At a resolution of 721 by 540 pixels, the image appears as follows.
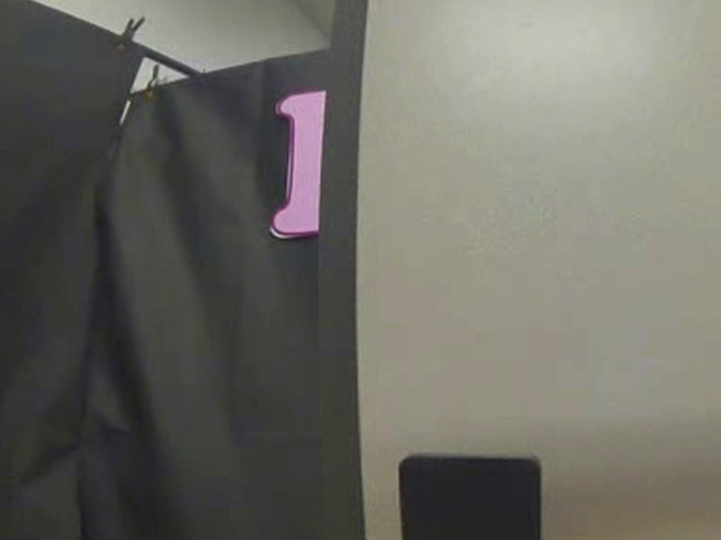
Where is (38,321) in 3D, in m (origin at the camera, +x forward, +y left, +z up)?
(0.849, 0.499, -0.060)

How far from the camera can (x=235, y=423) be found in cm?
82.8

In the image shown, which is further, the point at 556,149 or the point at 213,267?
the point at 213,267

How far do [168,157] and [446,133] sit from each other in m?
1.016

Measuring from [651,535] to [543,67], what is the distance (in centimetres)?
15.1

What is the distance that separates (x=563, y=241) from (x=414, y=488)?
0.263ft

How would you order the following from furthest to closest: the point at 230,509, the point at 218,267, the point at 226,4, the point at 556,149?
1. the point at 226,4
2. the point at 218,267
3. the point at 230,509
4. the point at 556,149

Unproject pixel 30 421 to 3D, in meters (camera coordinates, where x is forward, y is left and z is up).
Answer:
(0.777, 0.493, -0.217)

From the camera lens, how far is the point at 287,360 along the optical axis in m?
0.865

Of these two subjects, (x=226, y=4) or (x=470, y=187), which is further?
(x=226, y=4)

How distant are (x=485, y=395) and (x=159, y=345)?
82.5 cm

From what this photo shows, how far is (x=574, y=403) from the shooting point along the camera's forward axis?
0.139 m

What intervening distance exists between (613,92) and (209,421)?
792 mm

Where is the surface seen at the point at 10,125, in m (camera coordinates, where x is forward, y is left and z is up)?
(0.875, 0.591, 0.307)

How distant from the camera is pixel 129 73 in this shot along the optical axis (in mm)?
1182

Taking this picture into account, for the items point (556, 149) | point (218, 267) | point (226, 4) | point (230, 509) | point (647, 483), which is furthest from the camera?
point (226, 4)

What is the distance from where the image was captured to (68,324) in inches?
35.17

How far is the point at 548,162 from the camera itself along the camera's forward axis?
0.515 feet

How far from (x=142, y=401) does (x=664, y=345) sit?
841mm

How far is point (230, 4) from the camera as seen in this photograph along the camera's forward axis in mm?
1807

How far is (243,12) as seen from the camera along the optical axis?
1878 millimetres

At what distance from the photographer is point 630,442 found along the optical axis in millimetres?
134

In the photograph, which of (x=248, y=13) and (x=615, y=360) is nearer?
(x=615, y=360)
